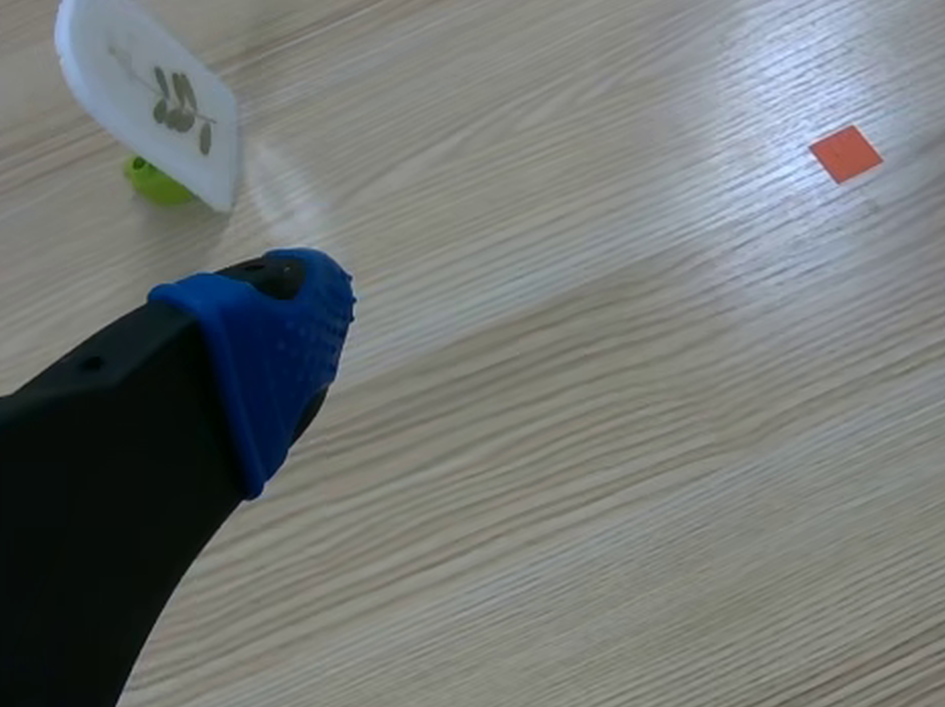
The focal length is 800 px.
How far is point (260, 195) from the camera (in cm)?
35.1
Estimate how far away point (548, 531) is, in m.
0.277
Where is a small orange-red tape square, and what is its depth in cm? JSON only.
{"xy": [844, 152], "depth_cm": 30.9}
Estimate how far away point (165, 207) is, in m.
0.358
